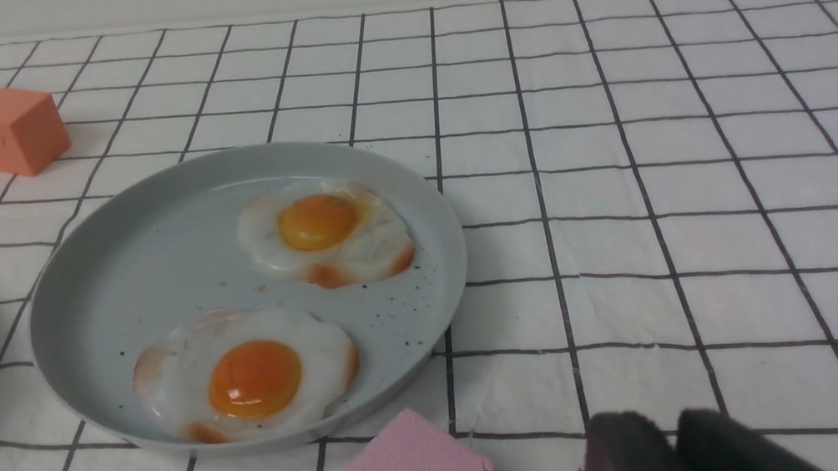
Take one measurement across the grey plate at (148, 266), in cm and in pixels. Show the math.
Real size ≈ 18.2 cm
Opposite edges: (32, 340), (465, 260)
Size in pixels = √((465 − 32)² + (340 − 260)²) = 440 px
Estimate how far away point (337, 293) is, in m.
0.332
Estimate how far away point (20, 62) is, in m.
0.547
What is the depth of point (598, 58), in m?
0.455
